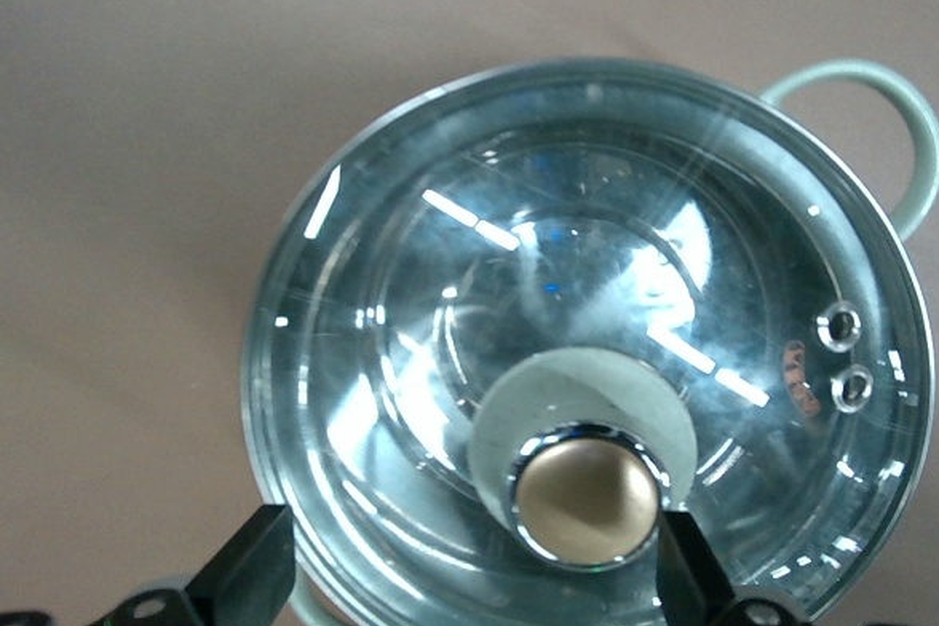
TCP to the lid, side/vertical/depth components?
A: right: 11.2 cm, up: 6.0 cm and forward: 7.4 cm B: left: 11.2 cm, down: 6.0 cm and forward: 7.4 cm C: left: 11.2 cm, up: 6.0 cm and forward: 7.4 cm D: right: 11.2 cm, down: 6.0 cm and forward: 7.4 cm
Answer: A
